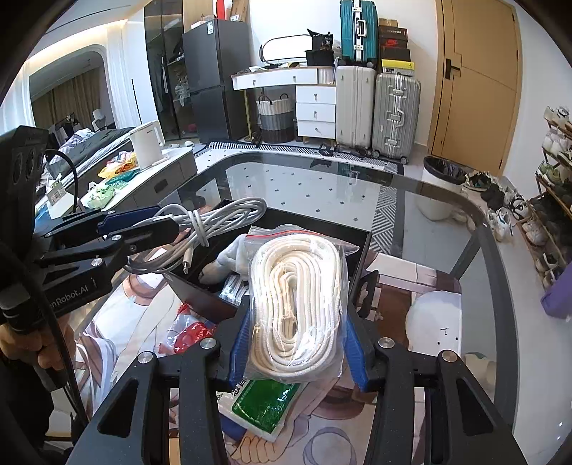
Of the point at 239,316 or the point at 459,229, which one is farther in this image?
the point at 459,229

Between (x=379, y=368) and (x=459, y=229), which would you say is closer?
(x=379, y=368)

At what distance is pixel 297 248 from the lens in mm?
127

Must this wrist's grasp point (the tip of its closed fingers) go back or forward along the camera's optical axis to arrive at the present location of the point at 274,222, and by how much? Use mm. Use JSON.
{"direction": "forward", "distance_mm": 106}

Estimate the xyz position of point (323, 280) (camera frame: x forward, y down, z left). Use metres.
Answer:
(0.115, 0.017, -0.014)

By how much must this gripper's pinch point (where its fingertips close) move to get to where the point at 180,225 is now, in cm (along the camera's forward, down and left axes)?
(1.6, -5.3, 8.7)

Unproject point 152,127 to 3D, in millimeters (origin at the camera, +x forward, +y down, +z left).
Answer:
(792, -599, 718)

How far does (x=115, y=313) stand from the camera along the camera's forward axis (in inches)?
8.34

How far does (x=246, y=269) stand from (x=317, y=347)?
0.122 meters

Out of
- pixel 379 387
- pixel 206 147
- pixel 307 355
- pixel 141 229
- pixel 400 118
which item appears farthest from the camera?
pixel 206 147

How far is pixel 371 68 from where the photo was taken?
115.4cm

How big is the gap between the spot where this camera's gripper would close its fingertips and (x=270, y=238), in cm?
4.6

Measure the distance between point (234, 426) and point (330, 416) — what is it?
8.4 centimetres

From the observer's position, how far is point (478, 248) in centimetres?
29.5

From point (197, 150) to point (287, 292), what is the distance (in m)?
2.418

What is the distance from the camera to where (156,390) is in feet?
0.169

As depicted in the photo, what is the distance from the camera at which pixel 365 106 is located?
1364mm

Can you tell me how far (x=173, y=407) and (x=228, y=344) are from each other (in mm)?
134

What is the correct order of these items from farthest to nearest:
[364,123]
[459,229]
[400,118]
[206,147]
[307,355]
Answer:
[206,147], [364,123], [400,118], [459,229], [307,355]

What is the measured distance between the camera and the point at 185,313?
0.667 ft

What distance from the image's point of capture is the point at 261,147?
184.6 cm

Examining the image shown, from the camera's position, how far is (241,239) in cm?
20.2

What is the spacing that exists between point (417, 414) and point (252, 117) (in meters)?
2.487

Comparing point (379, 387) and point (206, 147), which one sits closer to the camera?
point (379, 387)

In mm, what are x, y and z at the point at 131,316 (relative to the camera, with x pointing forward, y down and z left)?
(212, 87, 212)

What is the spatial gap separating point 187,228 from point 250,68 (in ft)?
6.703

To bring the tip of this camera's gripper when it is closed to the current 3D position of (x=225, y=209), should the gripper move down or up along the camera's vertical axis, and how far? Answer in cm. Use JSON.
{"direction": "up", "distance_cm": 6.5}
